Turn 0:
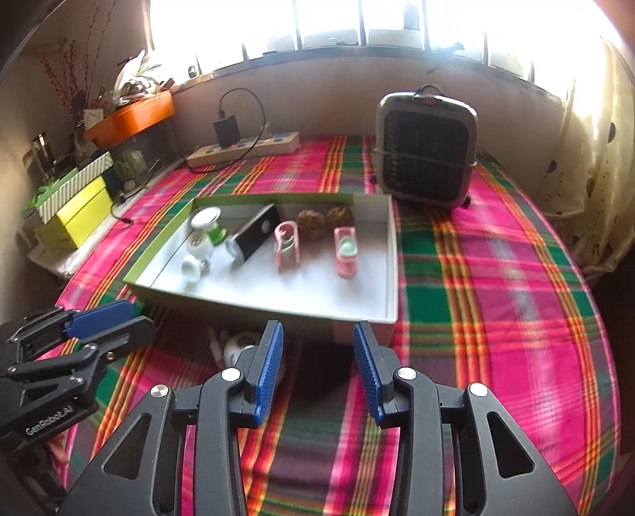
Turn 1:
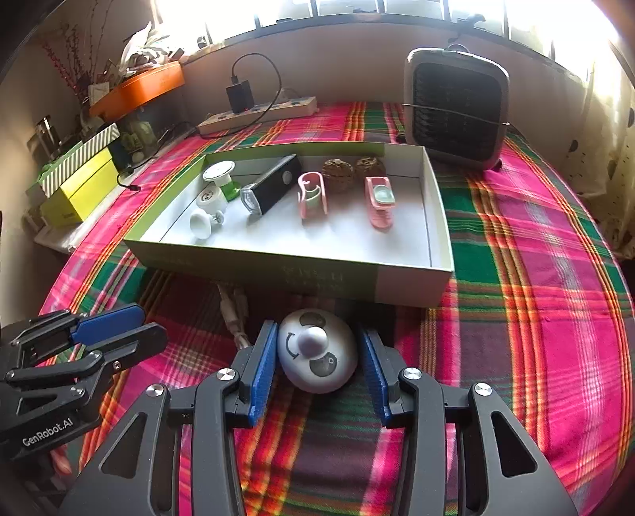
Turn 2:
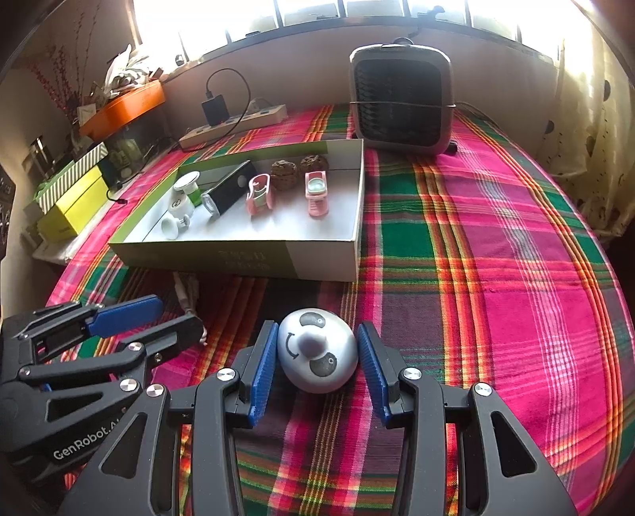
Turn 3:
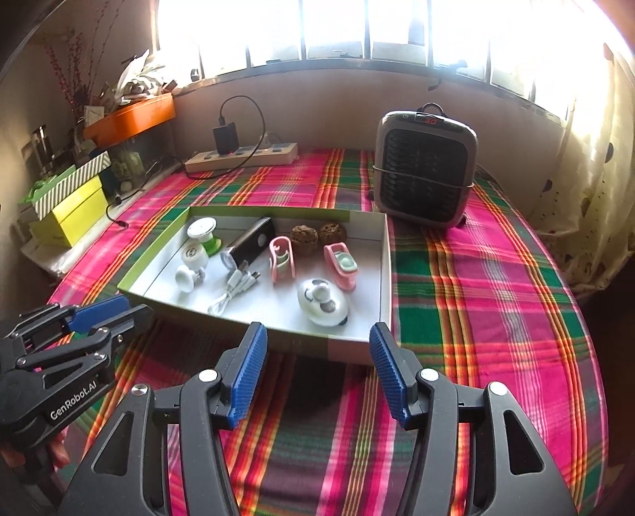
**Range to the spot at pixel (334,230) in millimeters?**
236

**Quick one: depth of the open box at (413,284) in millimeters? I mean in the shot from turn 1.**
115

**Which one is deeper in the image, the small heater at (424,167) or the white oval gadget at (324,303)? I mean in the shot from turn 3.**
small heater

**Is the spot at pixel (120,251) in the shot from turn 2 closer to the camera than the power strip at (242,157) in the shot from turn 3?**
Yes.

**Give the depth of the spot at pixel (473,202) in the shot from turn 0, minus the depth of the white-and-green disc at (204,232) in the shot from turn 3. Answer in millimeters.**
43

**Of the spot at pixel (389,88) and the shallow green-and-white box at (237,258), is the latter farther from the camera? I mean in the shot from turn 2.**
No.

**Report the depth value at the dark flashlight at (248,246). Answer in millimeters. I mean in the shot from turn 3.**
231

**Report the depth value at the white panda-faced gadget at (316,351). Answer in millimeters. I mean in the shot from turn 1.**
103

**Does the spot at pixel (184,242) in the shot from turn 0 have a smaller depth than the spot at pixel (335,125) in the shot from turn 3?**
Yes.

